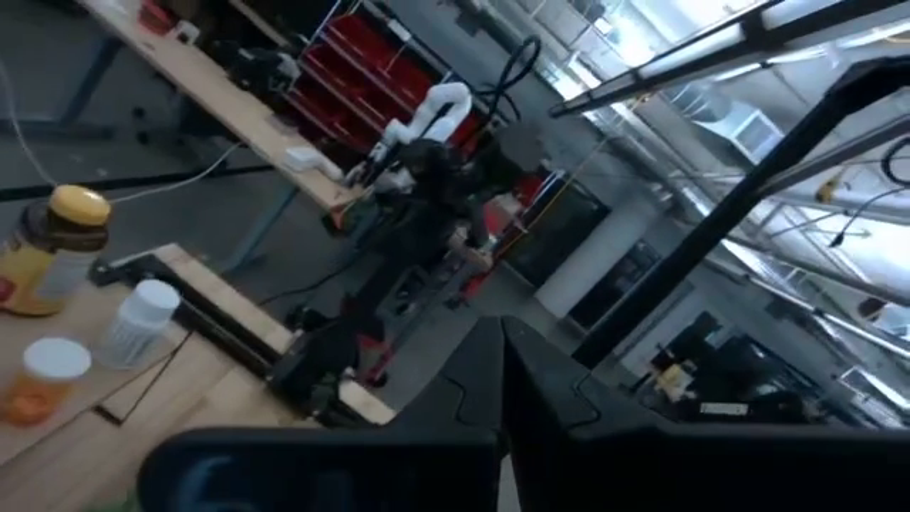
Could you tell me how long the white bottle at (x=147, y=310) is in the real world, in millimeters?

Around 103 millimeters long.

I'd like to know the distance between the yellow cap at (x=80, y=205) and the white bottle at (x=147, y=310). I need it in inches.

4.8 inches or so.

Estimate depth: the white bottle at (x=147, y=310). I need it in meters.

The camera is 0.477 meters from the white bottle at (x=147, y=310).

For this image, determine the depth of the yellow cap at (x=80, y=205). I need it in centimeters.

It's roughly 45.3 centimeters from the lens.

